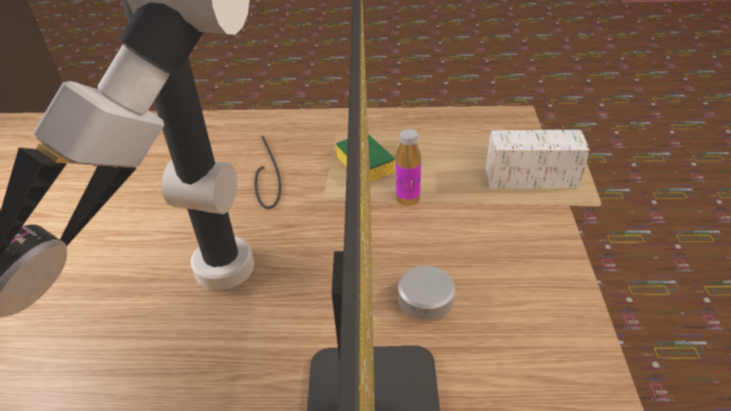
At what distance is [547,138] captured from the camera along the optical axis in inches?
40.63

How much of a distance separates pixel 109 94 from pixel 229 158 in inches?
27.23

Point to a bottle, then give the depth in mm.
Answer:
(408, 169), 986 mm

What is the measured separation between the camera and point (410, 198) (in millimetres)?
1029

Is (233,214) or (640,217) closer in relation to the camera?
(233,214)

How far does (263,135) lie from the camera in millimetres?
1227

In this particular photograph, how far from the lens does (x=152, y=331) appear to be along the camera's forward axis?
0.846m

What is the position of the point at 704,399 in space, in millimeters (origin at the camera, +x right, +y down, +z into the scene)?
(874, 500, 1471)

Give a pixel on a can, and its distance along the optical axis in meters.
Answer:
[426,293], 0.836 meters

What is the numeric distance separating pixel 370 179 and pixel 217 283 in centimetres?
35.8

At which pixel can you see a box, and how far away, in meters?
(536,159), 1.021 meters

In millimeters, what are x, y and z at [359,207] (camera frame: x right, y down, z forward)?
(-3, 1, 325)

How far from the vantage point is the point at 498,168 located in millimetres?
1038

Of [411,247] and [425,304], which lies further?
[411,247]

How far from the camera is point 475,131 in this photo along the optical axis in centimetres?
121.7

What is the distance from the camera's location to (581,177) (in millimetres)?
1041

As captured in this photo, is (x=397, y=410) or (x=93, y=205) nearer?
(x=93, y=205)

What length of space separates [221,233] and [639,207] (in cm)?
168.7

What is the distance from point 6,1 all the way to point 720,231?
2.585 meters

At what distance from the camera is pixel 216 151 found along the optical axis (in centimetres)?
119.9
